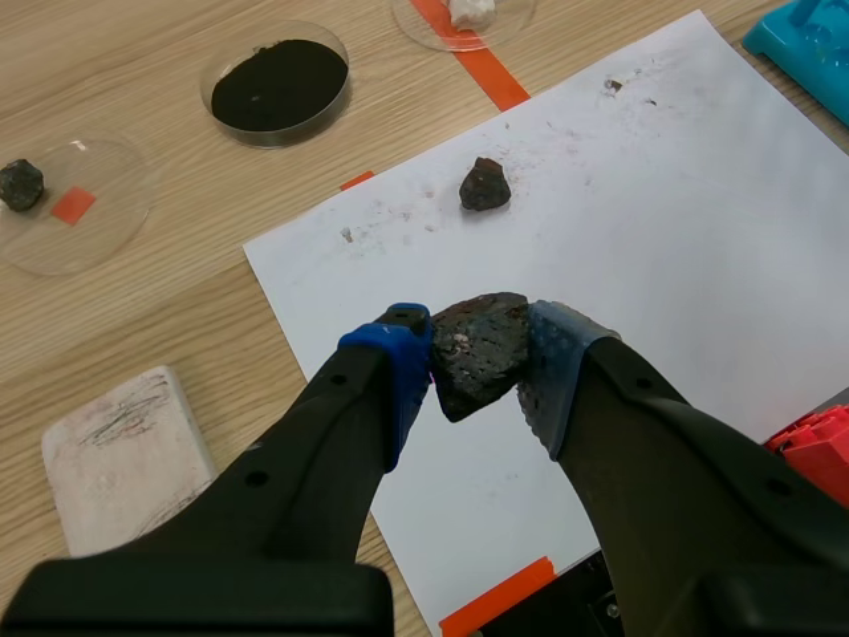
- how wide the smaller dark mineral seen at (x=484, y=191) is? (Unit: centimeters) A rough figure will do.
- ~2 cm
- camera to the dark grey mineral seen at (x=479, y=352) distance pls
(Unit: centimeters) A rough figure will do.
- ~13 cm
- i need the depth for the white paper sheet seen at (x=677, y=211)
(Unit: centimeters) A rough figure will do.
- ~26 cm
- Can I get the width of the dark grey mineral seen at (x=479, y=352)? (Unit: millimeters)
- ~24 mm
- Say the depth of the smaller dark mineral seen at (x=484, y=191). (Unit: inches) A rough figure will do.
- ~10 in
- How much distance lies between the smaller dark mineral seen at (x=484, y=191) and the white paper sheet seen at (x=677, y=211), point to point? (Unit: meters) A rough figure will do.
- ~0.10 m
